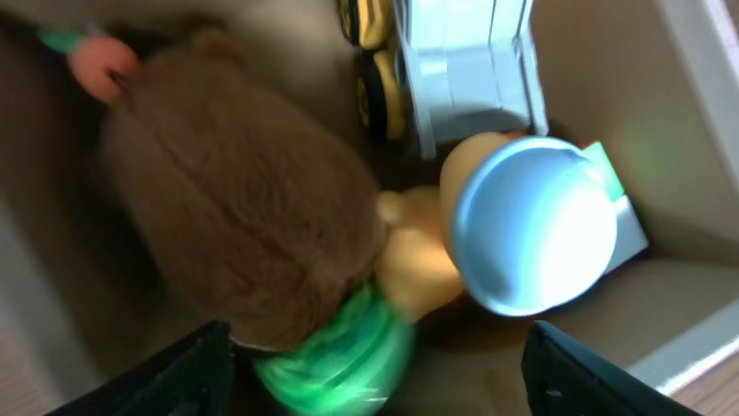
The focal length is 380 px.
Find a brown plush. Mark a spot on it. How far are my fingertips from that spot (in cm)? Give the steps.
Where the fingertips would meet: pixel (368, 341), depth ≈ 9.5 cm
Brown plush: pixel (245, 188), depth ≈ 10.7 cm
Ahead = object depth − fingertip depth = 10.7 − 9.5 = 1.2 cm
Right of the fingertips ≈ -3.5 cm
Down from the fingertips ≈ -3.9 cm
Distance = √(ahead² + right² + down²) = √(1.2² + (-3.5)² + (-3.9)²) = 5.4 cm
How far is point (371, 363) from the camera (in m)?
0.128
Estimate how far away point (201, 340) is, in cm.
8.1
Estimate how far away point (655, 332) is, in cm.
11.4
